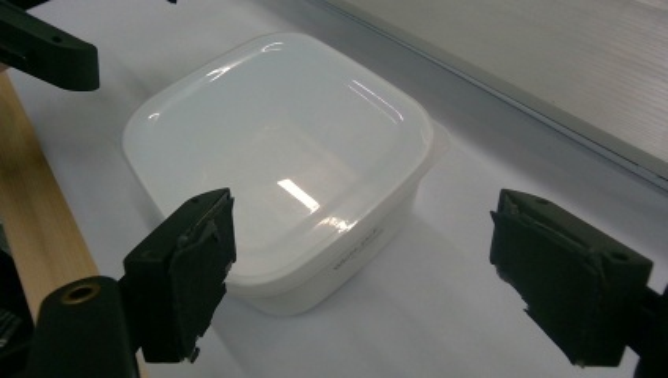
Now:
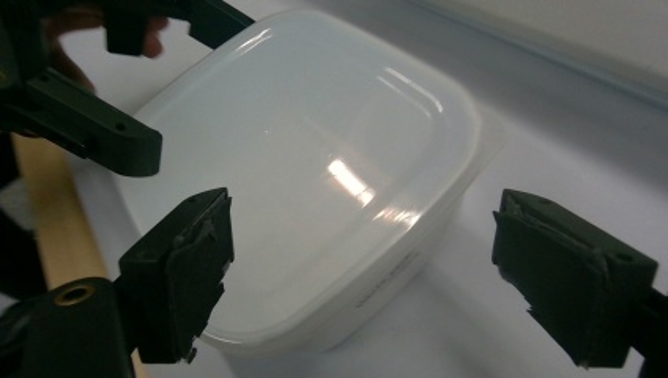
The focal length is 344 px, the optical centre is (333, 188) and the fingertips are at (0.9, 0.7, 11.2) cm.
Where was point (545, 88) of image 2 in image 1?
[479, 110]
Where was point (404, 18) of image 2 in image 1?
[372, 43]
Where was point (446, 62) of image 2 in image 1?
[405, 82]
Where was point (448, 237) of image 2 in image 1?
[404, 222]
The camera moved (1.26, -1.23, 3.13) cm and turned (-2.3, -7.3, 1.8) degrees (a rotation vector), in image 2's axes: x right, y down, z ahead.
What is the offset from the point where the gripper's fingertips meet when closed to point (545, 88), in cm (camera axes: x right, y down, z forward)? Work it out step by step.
Match in image 1: (479, 110)
Lens distortion: small, but there's too little parallax to triangulate reliably
Depth ≈ 18.2 cm
Right of the camera ≈ 11.4 cm
Down from the camera ≈ -5.3 cm
Offset = (right, down, depth) - fingertips = (11.4, -5.3, 18.2) - (0.9, 0.7, 11.2) = (10.5, -6.0, 7.0) cm
Would closing now pinch that exact spot? no
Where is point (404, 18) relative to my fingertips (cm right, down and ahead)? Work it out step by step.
Match in image 1: (372, 43)
Lens distortion: small
Without the rotation = (372, 43) rotated by (2.3, 7.3, -1.8) degrees = (413, 21)
Parallax in x = 413 - 404 = 9 px, too small to triangulate
Depth ≈ 23.7 cm
Right of the camera ≈ 4.9 cm
Down from the camera ≈ -11.9 cm
Offset = (right, down, depth) - fingertips = (4.9, -11.9, 23.7) - (0.9, 0.7, 11.2) = (4.0, -12.6, 12.5) cm
Would closing now pinch that exact spot? no
